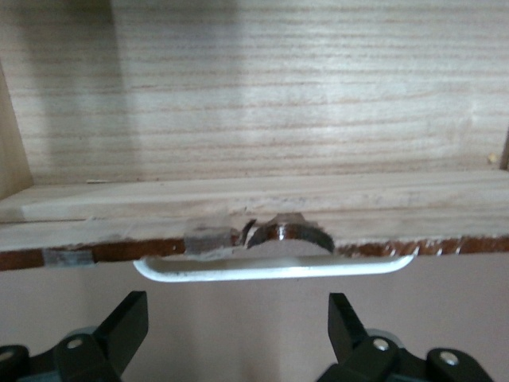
> Up-down offset from the TCP line to the white handle at pixel 274,270, per the wrist camera (metres)? Reply in plain English.
Around 0.018 m up, I think.
> From this vantage point, how far off is the white handle at pixel 274,270 (metres)? Reply in plain English.
Approximately 0.176 m.
> Looking at this frame, how far are the fingertips from the drawer at pixel 277,95 (metres)? Reply in plain English.
0.123 m from the fingertips.
> If the gripper were to line up with the white handle at pixel 274,270, would it shift left or right? Reply in plain English.
I'm going with right.
